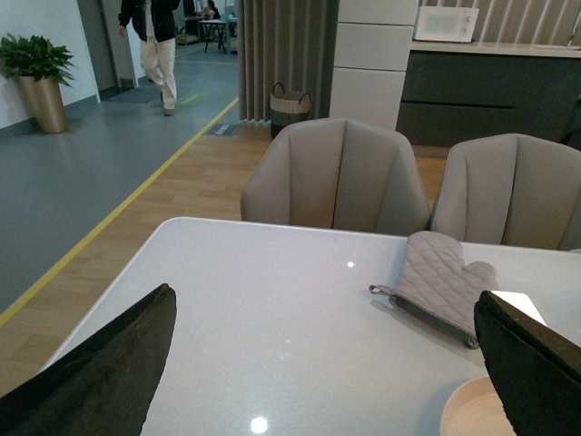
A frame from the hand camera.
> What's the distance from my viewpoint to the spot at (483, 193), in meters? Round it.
I'd estimate 0.87 meters.
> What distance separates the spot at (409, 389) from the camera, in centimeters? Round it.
About 46 centimeters from the camera.
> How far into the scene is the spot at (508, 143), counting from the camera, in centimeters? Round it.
It's 86 centimeters away.
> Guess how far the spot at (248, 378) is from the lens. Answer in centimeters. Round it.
It's 48 centimeters away.
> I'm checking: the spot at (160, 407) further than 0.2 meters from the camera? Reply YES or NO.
YES.
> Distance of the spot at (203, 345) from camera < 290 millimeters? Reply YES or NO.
NO.
